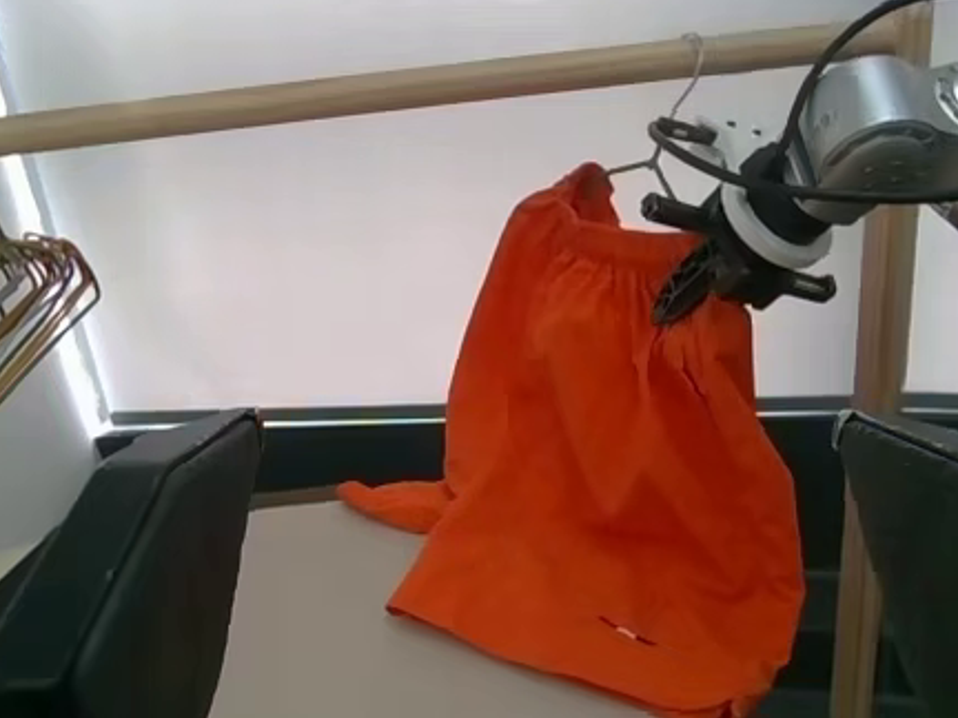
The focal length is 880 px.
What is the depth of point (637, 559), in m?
0.591
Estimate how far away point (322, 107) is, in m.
0.643
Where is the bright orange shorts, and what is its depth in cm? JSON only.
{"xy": [608, 517], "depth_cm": 59.8}
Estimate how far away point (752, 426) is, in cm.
55.9
